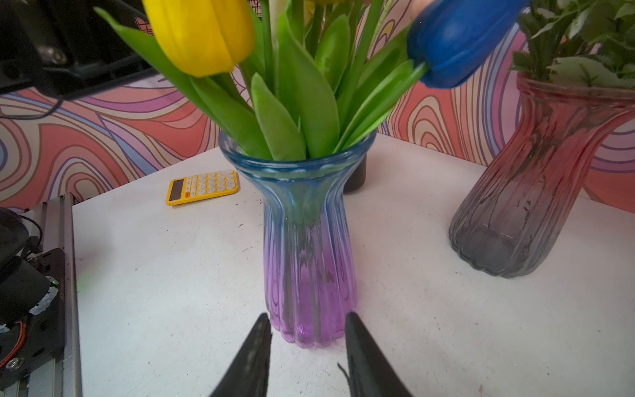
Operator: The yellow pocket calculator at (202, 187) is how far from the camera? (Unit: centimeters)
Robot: around 47.6 cm
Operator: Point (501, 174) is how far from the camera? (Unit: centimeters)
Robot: around 25.2 cm
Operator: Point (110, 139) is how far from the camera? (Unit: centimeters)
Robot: around 53.3 cm
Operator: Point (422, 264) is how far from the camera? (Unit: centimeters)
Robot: around 31.7 cm
